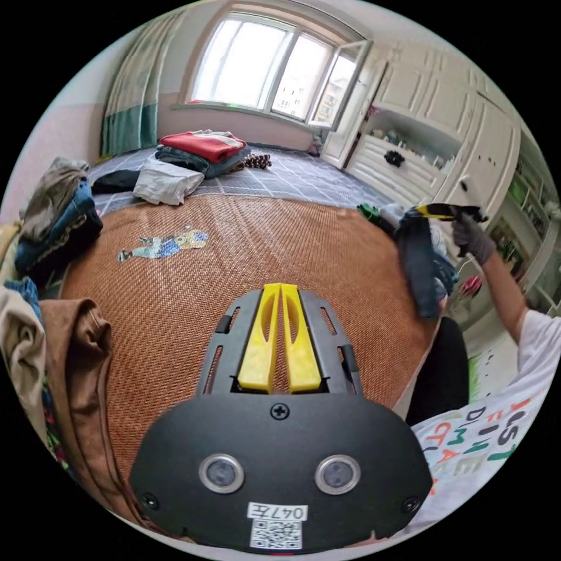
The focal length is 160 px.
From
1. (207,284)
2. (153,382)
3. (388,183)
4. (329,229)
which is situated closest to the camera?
(153,382)

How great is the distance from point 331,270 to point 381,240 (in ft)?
2.388

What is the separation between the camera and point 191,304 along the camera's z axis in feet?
1.066

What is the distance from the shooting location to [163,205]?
538 millimetres

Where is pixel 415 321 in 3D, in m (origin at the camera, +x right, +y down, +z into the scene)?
(0.563, 0.151, 0.552)

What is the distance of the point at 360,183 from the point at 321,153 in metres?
1.235

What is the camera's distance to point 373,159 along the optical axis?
6.549ft

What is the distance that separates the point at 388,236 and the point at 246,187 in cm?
109.6

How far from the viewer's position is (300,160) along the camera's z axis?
2.368m

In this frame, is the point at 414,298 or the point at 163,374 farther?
the point at 414,298

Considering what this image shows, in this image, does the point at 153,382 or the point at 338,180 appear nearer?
the point at 153,382

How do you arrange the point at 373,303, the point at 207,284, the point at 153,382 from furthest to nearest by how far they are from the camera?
the point at 373,303
the point at 207,284
the point at 153,382

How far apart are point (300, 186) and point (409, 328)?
1278 mm

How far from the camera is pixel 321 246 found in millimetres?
664

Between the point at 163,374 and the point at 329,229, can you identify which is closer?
the point at 163,374

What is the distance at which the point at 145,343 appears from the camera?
0.232 meters

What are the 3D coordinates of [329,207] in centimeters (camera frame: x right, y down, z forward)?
(33.4, -54.7, 106.3)

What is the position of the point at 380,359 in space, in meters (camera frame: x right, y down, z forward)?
(0.275, 0.205, 0.384)

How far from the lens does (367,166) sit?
2133 millimetres

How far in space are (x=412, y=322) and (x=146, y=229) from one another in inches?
41.94

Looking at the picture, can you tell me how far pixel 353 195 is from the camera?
1684 millimetres

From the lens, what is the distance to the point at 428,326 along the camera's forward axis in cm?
58.3

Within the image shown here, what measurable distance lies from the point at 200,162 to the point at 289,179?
0.819 m
